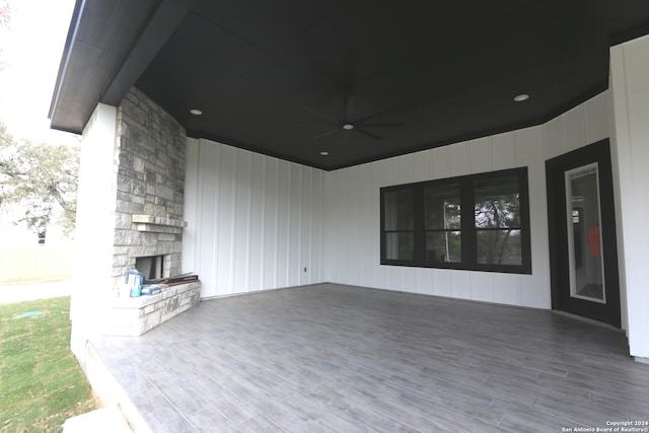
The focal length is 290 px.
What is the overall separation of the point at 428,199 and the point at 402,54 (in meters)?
3.50

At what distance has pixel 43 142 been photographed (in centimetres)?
798

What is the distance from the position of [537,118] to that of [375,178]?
10.4 feet

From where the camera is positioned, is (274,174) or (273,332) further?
(274,174)

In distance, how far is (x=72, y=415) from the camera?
221 cm

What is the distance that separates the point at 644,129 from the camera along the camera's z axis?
2.55 m

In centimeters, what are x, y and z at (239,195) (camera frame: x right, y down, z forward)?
(-169, -42, 575)

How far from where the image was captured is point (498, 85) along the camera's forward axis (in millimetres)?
3635

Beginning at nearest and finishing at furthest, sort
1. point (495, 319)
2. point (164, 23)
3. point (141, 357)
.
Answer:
point (164, 23), point (141, 357), point (495, 319)

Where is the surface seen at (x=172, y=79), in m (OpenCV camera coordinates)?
(-1.82, -1.64, 3.46)

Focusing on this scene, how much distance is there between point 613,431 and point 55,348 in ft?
17.3

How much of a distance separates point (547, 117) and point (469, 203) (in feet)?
5.75

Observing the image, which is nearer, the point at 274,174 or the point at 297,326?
the point at 297,326

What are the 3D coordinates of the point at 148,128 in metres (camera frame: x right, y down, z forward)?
(-2.34, -1.18, 3.85)

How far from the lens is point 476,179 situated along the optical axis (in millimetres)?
5316

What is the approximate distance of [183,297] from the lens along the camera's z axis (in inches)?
166

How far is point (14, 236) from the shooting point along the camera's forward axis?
862 centimetres

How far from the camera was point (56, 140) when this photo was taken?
848cm

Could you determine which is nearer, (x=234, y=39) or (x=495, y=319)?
(x=234, y=39)

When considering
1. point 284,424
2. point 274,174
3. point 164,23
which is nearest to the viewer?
point 284,424

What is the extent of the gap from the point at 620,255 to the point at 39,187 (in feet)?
40.0

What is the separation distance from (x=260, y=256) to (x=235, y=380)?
3955 mm

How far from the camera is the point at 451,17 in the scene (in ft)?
8.13
